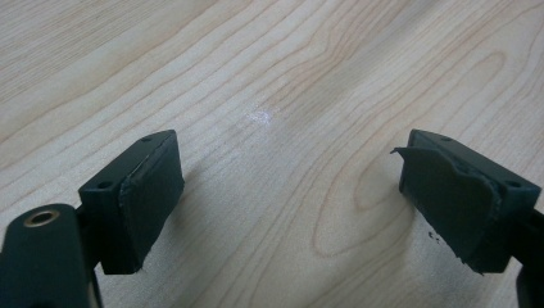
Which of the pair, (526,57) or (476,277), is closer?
(476,277)

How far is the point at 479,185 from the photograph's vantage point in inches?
2.52

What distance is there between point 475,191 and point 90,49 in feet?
0.518

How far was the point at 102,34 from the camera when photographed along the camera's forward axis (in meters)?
0.132

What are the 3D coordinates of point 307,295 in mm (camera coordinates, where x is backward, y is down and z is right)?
(-88, 45, 11)

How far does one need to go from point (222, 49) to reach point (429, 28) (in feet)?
0.328

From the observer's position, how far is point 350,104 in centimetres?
11.7

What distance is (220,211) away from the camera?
0.099 m

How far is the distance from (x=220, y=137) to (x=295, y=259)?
54mm

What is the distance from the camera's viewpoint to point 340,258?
9.3 cm

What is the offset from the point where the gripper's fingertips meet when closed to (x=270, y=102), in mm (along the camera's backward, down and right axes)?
(-5, -24, -11)

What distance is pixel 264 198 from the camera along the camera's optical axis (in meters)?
0.101

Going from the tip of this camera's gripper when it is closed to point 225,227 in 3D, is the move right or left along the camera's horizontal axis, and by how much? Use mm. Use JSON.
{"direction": "left", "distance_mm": 26}

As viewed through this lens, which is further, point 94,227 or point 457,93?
point 457,93

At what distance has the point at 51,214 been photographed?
0.209 feet

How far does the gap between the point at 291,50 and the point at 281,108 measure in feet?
0.104

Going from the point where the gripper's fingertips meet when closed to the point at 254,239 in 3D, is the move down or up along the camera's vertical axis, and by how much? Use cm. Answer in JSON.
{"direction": "down", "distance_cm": 2.7}

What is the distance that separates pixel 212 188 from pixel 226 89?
1.73 inches

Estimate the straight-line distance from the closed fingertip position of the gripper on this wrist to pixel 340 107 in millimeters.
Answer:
29

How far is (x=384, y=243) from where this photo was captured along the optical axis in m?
0.095

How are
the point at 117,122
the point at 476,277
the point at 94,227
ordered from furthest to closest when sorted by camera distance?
1. the point at 117,122
2. the point at 476,277
3. the point at 94,227

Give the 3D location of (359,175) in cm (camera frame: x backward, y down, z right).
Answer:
(-10.4, 0.8, 3.3)

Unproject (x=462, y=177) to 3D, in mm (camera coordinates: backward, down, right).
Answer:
(-68, 6, 47)

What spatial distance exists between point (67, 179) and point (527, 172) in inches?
6.86

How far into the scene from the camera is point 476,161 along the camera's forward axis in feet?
0.229

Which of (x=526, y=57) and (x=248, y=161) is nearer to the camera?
(x=248, y=161)

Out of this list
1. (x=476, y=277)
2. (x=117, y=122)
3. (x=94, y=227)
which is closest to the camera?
(x=94, y=227)
